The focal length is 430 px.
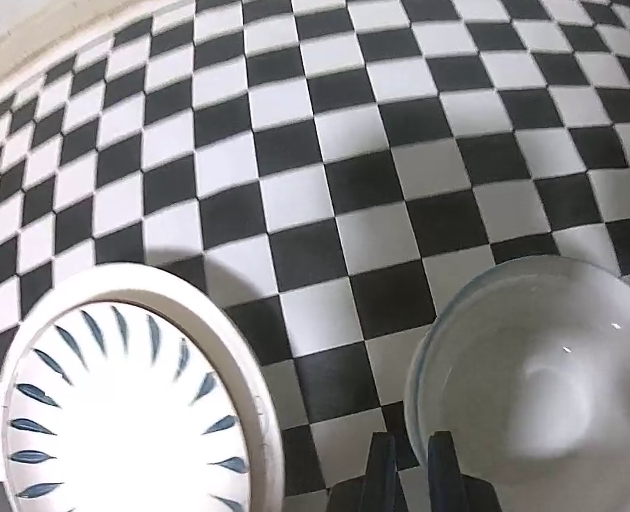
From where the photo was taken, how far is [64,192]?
29.7 cm

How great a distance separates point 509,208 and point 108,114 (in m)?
0.314

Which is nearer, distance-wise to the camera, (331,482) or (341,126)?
(331,482)

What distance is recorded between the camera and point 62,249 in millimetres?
283

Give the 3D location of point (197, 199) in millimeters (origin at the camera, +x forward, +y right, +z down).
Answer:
(274, -79, -39)

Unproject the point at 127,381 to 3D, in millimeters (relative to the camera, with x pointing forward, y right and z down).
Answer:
(230, -116, 69)

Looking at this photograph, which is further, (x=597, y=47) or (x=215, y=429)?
(x=597, y=47)

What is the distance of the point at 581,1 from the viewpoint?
289 millimetres

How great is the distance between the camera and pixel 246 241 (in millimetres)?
261

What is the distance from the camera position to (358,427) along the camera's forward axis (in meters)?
0.223

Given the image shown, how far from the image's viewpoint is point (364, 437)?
0.726 feet

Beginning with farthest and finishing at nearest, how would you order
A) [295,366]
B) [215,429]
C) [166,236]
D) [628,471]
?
[166,236] → [295,366] → [215,429] → [628,471]

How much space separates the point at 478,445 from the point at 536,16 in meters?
0.340

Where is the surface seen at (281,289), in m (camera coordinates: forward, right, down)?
(0.250, -0.020, 0.019)

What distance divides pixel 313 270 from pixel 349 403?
0.261 ft

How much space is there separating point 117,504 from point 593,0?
558mm

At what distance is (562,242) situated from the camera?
9.21 inches

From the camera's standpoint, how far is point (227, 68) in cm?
30.2

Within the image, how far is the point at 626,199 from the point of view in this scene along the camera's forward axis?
0.772 ft

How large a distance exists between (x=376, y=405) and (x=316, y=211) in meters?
0.120

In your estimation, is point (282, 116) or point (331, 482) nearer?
point (331, 482)

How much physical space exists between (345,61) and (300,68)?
3.2cm

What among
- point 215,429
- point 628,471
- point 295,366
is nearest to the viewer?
point 628,471
